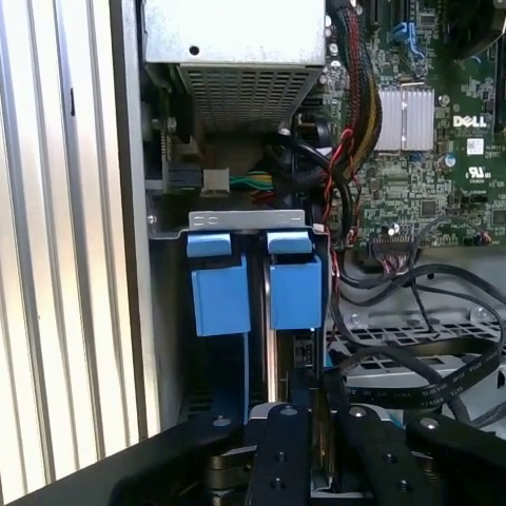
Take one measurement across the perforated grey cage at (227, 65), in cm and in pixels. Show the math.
Actual span ≈ 5.1 cm
Edges: (176, 65), (323, 65)
Apparent span = 323 − 176 = 147 px
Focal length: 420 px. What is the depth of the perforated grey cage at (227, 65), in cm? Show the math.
Distance = focal length × actual span / apparent span = 420 × 5.1 / 147 = 14.6 cm
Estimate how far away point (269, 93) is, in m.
0.180
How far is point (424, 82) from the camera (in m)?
0.295
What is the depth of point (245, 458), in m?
0.094
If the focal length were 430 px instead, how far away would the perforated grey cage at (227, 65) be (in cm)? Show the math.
Distance = focal length × actual span / apparent span = 430 × 5.1 / 147 = 14.9 cm
